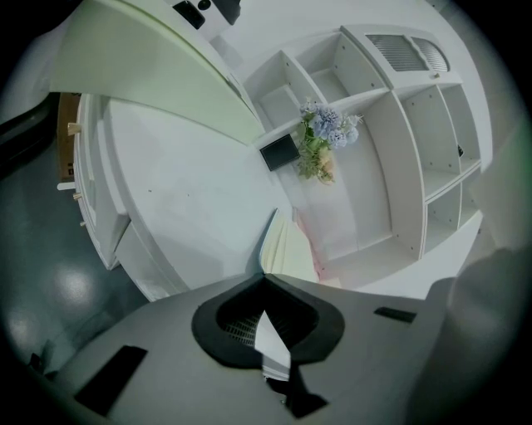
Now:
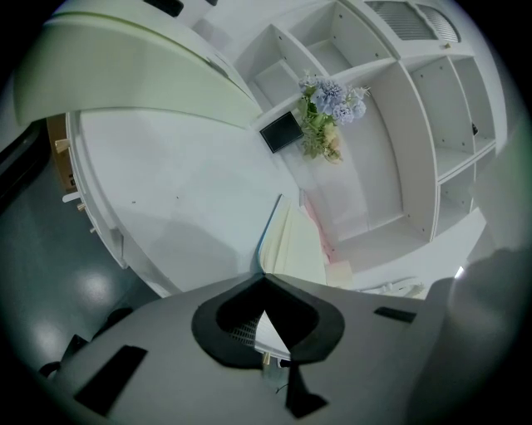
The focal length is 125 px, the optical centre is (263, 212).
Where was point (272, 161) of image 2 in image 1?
[269, 178]
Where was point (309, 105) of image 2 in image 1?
[307, 129]
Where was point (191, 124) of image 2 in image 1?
[202, 133]
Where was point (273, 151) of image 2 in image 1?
[271, 169]
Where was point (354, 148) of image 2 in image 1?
[346, 172]
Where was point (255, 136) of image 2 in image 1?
[256, 154]
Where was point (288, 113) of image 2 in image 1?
[287, 135]
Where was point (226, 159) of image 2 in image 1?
[229, 170]
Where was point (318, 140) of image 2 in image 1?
[313, 162]
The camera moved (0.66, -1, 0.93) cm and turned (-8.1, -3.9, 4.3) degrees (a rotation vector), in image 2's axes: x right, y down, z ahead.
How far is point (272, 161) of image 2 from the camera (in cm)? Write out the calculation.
Match in image 1: (269, 178)
Lens distortion: small
With the camera's turn undone = (269, 178) rotated by (8.1, 3.9, -4.3) degrees = (275, 157)
Shift in y = 157 − 161 = -4 px, too small to triangulate
Estimated depth ≈ 34.0 cm
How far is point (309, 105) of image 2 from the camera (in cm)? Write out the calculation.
Match in image 1: (307, 129)
Lens distortion: too large to triangulate
Estimated depth ≈ 25.0 cm
